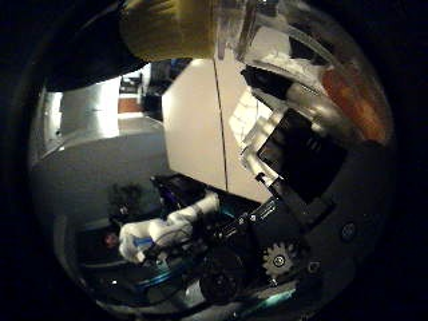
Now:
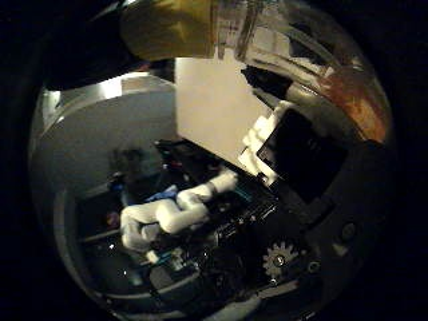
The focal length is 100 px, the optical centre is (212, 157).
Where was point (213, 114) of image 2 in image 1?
[191, 148]
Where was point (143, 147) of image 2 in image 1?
[141, 184]
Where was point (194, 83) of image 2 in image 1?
[177, 126]
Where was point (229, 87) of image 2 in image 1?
[198, 127]
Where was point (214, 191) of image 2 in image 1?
[200, 213]
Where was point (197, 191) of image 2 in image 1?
[184, 213]
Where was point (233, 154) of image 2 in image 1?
[209, 177]
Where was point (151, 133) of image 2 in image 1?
[148, 171]
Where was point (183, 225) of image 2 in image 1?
[170, 237]
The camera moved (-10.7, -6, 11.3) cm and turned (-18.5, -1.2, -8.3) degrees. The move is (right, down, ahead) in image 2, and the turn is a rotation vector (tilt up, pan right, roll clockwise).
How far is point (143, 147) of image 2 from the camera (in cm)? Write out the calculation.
In image 1: (141, 184)
Lens distortion: too large to triangulate
Depth by eye ~ 175.8 cm
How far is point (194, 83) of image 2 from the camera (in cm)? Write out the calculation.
In image 1: (177, 126)
Lens distortion: too large to triangulate
Depth by eye ~ 56.0 cm
